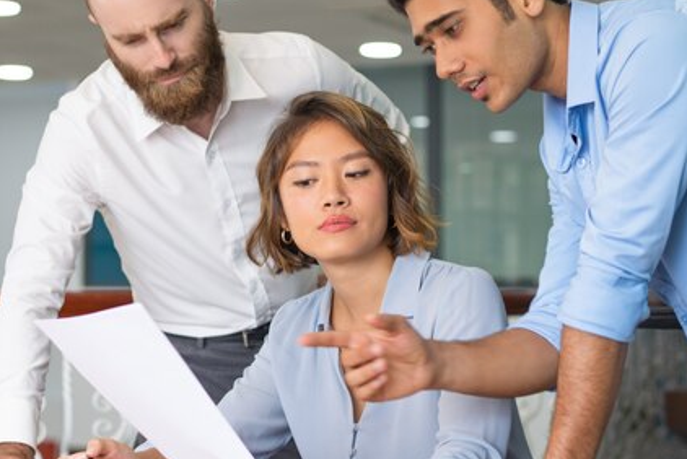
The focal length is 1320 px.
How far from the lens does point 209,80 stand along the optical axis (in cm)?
234

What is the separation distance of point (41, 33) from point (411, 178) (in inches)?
220

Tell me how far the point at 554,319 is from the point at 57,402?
860cm

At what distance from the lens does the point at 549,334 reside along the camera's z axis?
6.05ft

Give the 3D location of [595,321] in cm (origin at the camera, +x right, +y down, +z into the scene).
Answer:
(30, 11, 160)

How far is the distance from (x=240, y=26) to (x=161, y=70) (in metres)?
4.82

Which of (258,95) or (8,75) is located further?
(8,75)

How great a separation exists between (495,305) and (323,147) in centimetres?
37

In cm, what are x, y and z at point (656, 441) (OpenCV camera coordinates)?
(49, 33, 206)

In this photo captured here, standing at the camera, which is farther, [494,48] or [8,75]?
[8,75]

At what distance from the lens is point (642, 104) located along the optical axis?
1556 mm

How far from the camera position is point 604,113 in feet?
5.51

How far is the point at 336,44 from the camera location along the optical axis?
783cm

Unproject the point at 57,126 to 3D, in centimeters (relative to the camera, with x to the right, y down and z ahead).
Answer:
(-52, -19, 243)

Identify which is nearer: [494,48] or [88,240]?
[494,48]

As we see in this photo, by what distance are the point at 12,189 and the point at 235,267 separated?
10.2m

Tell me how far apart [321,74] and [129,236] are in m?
0.49

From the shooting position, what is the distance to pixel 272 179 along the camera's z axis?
2.13 m

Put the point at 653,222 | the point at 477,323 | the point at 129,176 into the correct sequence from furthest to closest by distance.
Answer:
the point at 129,176, the point at 477,323, the point at 653,222

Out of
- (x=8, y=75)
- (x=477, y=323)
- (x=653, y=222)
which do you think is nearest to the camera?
(x=653, y=222)

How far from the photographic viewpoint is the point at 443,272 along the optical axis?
77.6 inches

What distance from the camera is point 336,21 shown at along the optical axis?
7027 millimetres

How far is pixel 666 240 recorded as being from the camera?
5.25ft
